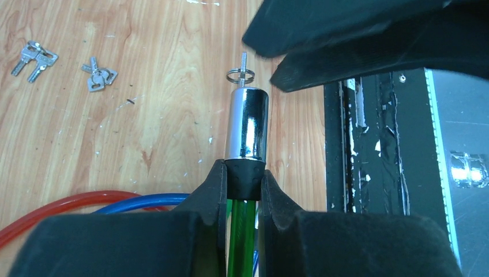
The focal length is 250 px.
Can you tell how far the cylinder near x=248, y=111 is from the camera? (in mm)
~127 millimeters
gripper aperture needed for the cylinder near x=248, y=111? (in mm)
~20 millimeters
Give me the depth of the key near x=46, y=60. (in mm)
~277 millimeters
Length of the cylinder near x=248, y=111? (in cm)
~4 centimeters
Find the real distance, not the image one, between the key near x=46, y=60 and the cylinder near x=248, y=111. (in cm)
~28 centimeters
